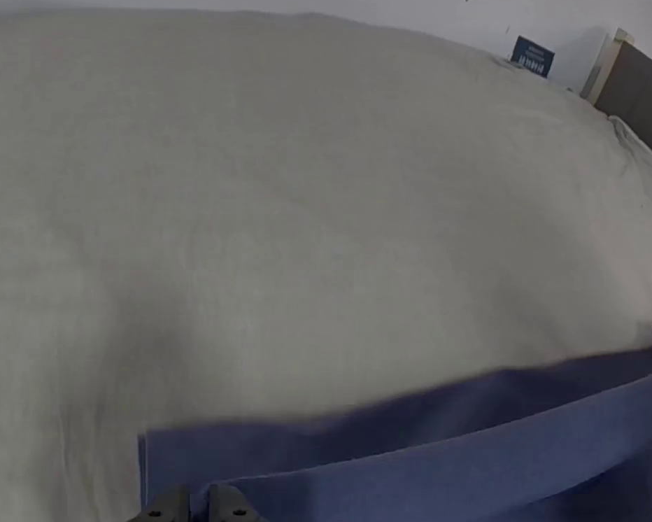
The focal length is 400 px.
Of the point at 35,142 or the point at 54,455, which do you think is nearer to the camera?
the point at 54,455

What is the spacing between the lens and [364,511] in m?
0.126

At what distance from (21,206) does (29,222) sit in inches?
0.94

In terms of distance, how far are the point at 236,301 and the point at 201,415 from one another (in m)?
0.078

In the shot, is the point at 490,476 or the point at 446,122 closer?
the point at 490,476

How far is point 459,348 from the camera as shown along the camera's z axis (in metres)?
0.272

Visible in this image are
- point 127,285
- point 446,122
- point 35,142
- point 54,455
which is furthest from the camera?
point 446,122

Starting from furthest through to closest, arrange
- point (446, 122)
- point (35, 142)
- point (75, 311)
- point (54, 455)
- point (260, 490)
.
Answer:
point (446, 122)
point (35, 142)
point (75, 311)
point (54, 455)
point (260, 490)

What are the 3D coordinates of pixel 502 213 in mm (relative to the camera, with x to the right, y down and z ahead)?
(194, -54, 414)

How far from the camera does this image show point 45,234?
228 millimetres

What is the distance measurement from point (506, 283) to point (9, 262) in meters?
0.392

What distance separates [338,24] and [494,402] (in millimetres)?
866

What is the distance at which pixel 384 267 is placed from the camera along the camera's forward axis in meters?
0.301

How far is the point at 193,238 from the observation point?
0.264 metres

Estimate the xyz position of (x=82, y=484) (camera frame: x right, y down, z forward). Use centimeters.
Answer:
(-11.0, 10.7, 14.1)

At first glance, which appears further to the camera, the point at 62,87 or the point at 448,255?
the point at 62,87

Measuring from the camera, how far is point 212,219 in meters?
0.281

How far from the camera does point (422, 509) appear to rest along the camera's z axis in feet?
0.449

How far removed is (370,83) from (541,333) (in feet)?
1.368

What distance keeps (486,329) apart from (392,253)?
0.093 meters

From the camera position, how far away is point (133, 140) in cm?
32.5

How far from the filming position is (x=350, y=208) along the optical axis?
1.099 ft

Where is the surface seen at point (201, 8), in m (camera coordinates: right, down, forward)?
(-0.255, -0.641, 0.839)
